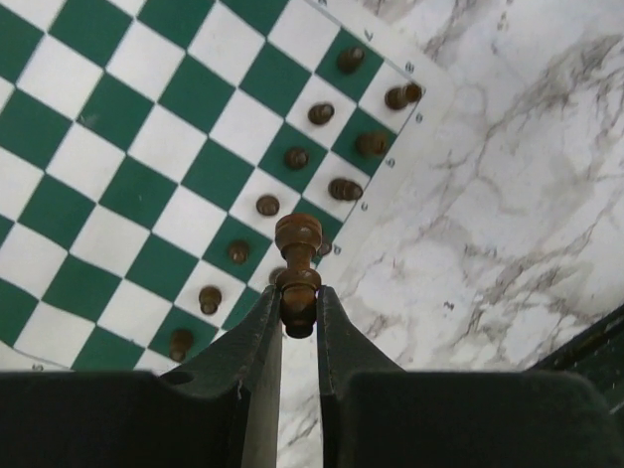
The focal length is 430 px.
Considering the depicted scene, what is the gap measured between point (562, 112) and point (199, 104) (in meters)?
0.274

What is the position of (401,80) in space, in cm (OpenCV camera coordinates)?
(6.4, -10.8, 30.3)

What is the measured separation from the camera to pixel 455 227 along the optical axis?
0.330m

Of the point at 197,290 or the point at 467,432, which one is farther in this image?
the point at 197,290

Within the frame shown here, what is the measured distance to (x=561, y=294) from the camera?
0.358 meters

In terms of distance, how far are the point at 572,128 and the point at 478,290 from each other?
14.8 cm

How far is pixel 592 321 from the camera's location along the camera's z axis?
368mm

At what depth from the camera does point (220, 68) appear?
28.1cm

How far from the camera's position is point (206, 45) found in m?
0.277

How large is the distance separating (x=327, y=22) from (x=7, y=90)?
20.3 cm

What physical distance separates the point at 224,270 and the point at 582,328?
31.1 cm

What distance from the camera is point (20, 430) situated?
1.26 inches

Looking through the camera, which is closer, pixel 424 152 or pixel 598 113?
pixel 424 152

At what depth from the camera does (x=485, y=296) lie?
345 millimetres

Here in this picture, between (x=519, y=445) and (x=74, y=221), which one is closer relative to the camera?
(x=519, y=445)

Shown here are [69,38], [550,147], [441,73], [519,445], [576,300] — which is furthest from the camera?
[576,300]

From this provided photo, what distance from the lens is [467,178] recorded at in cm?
32.5

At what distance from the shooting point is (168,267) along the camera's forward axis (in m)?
0.295

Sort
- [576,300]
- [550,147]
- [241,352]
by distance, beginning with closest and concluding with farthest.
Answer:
[241,352] → [550,147] → [576,300]

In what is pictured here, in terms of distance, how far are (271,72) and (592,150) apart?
10.33 inches

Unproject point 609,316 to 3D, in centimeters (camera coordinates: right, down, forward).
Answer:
(26.3, 7.3, 37.0)

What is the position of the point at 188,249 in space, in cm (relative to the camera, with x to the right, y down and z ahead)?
(-8.5, 1.1, 29.6)

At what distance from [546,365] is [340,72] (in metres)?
0.300
